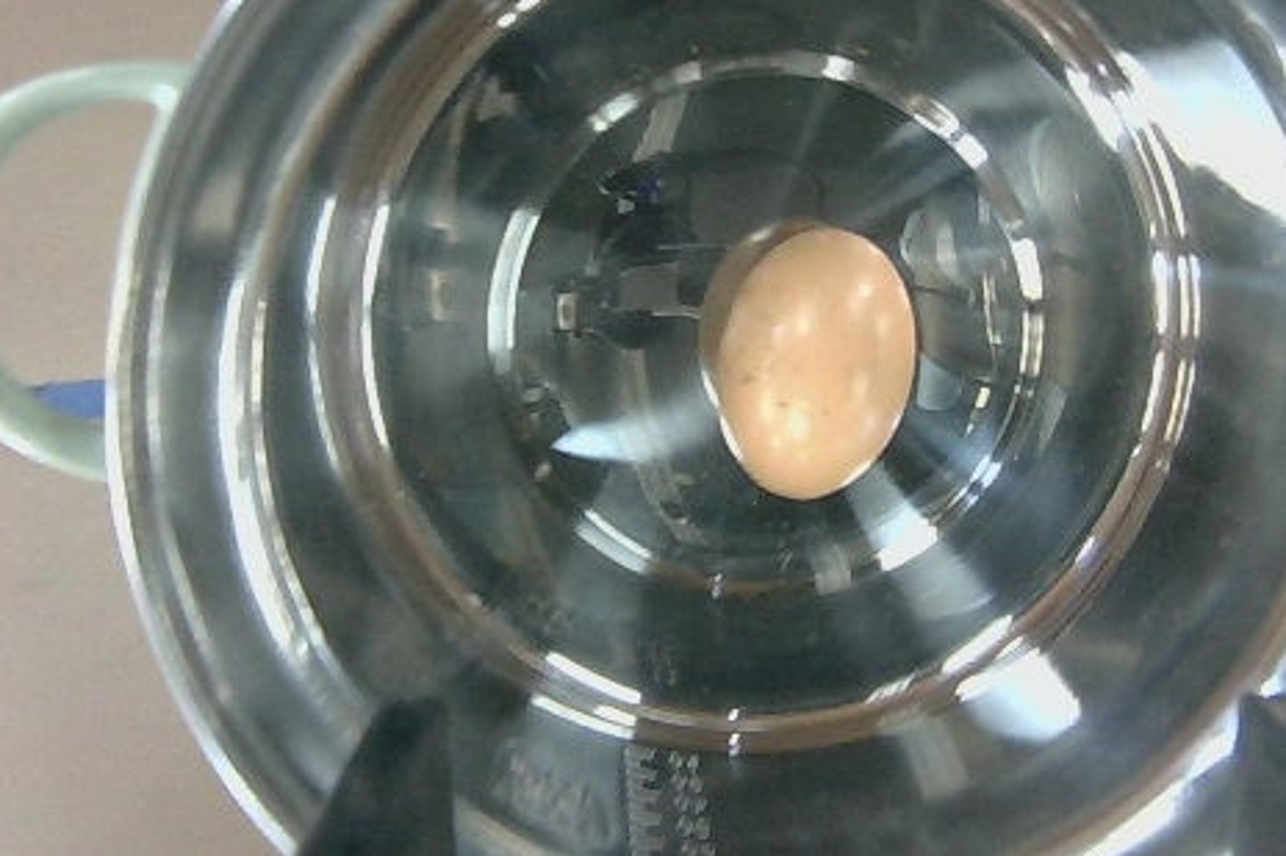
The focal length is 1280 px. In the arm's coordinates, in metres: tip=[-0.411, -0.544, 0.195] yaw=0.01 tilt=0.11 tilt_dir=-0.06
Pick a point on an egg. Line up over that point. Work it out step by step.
Egg: pixel (810, 328)
Spot straight below the gripper: (723, 444)
Offset right in the image: about 0.018 m
Offset up in the image: about 0.029 m
Image right, in the arm's axes = (cos(yaw), sin(yaw)) = (cos(0.01), sin(0.01)) = (1.000, 0.010)
Image up, in the arm's axes = (-sin(yaw), cos(yaw)) = (-0.010, 1.000)
Move = offset right * image right + offset up * image up = 0.018 * (1.000, 0.010) + 0.029 * (-0.010, 1.000) = (0.018, 0.029) m
New position = tip + move = (-0.411, -0.544) + (0.018, 0.029) = (-0.393, -0.515) m
Distance to move = sqrt(0.018^2 + 0.029^2) = 0.034 m
Already lined up (within 0.02 m)? 0.034 >= 0.02, so no
